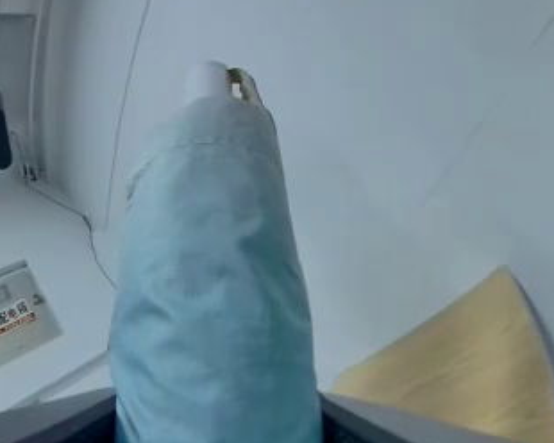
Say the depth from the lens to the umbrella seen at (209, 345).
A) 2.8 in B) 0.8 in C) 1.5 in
A
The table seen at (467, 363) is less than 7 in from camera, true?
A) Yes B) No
B
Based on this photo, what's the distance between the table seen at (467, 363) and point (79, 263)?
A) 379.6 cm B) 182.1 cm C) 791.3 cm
B
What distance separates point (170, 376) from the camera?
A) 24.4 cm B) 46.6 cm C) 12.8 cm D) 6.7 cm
D
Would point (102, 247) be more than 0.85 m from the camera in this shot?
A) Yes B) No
A
